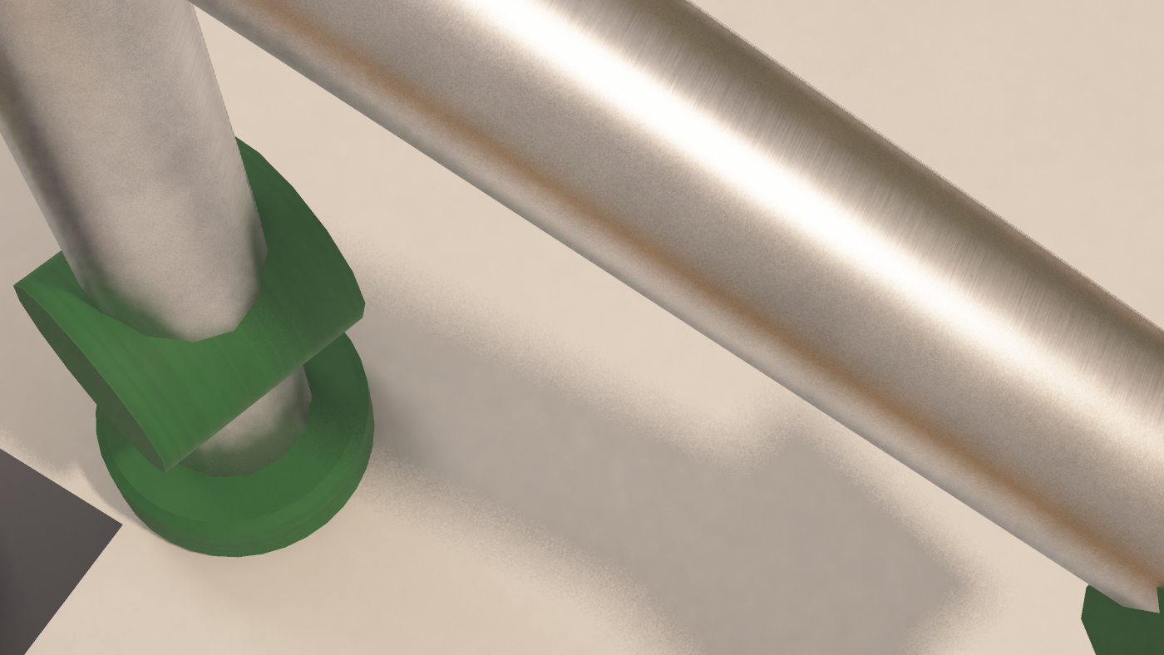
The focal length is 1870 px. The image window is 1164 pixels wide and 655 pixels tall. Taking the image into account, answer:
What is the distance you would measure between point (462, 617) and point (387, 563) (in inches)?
1.53

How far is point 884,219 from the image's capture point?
1.425 ft

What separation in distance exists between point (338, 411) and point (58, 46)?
0.988ft

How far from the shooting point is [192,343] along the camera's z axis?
0.640 m

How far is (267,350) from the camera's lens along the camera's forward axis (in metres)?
0.659

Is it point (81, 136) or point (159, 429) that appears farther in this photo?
point (159, 429)

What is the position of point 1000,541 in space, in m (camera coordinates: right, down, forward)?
(0.175, 0.090, 0.783)

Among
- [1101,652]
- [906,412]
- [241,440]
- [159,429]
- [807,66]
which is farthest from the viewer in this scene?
[807,66]

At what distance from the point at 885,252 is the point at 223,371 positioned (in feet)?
0.960

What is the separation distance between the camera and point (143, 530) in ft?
2.554

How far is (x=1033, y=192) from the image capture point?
2.808 ft

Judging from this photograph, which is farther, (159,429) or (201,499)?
(201,499)

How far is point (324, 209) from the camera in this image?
84.5 centimetres

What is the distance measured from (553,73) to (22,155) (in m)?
0.204

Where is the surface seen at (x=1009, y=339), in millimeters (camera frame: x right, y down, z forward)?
(101, 3, 442)

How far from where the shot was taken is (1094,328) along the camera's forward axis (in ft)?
1.480

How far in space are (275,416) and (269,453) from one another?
28mm

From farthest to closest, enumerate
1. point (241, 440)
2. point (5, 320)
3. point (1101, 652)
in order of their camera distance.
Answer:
1. point (5, 320)
2. point (241, 440)
3. point (1101, 652)

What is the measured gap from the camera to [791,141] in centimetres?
42.9

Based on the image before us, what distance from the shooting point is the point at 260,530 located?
74.7 cm

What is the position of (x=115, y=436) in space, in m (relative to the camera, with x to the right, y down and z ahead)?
(-0.189, 0.044, 0.759)

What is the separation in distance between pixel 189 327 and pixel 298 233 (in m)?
0.052
